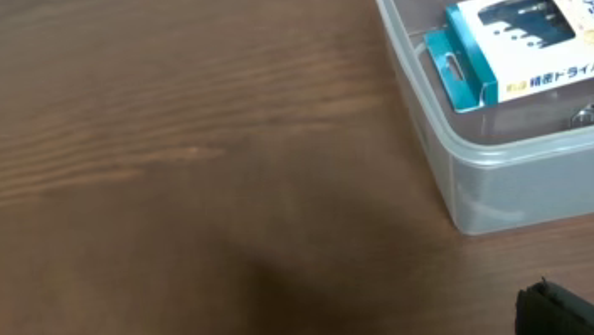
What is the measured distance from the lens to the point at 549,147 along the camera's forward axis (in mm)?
230

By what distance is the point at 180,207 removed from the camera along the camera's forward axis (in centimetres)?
35.8

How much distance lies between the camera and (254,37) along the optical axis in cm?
43.4

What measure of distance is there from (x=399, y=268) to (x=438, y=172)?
0.186 ft

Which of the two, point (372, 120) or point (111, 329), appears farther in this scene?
point (372, 120)

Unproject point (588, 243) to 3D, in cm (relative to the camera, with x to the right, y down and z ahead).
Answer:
(15.1, 3.9, 30.2)

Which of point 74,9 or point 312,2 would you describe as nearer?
point 312,2

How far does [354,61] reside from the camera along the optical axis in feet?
1.315

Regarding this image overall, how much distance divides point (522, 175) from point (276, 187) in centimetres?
15.5

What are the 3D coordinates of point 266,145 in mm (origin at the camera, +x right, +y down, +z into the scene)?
(-21, -15, 373)

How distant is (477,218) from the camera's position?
29.1cm

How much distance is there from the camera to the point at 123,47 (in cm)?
45.8

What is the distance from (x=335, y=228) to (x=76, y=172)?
0.640 ft

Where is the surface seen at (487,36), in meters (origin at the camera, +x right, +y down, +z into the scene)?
(0.120, -0.084, 0.351)

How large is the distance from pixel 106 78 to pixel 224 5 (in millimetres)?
119

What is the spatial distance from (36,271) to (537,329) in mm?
332

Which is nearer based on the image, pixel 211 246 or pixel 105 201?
pixel 211 246

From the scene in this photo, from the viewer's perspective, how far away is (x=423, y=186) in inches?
13.26

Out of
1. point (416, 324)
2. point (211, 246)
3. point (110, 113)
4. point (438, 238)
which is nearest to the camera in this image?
point (416, 324)

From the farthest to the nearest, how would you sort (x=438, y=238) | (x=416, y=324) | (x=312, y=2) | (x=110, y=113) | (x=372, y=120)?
1. (x=312, y=2)
2. (x=110, y=113)
3. (x=372, y=120)
4. (x=438, y=238)
5. (x=416, y=324)

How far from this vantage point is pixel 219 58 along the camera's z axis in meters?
0.428

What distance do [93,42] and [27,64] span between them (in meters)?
0.064

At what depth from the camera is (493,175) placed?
241 millimetres
